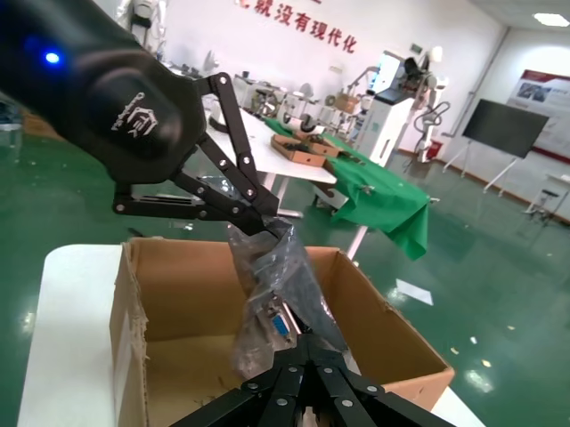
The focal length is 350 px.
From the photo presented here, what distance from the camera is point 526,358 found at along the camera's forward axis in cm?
211.9

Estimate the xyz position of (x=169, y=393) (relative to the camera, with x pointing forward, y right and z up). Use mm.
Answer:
(422, -143, -217)

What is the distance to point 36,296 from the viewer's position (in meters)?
1.45

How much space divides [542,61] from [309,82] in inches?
156.96

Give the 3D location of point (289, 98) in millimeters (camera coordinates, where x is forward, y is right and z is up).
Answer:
(5928, 36, 2000)

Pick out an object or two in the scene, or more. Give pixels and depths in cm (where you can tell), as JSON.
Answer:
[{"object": "bag", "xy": [266, 294]}, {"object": "card", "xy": [282, 322]}, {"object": "open box", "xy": [177, 311], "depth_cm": 47.5}]

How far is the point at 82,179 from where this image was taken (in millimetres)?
2479

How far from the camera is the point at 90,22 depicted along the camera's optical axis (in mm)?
186

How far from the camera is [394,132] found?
308.8 cm

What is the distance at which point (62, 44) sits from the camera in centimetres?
17.8

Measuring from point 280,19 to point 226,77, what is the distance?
19.881 ft

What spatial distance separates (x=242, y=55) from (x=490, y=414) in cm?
552.4

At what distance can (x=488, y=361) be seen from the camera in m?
1.97

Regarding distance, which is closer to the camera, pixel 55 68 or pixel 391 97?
pixel 55 68

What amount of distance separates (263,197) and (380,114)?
119.55 inches

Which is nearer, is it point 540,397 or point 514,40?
point 540,397

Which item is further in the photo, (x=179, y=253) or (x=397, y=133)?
(x=397, y=133)

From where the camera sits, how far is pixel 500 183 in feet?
20.62
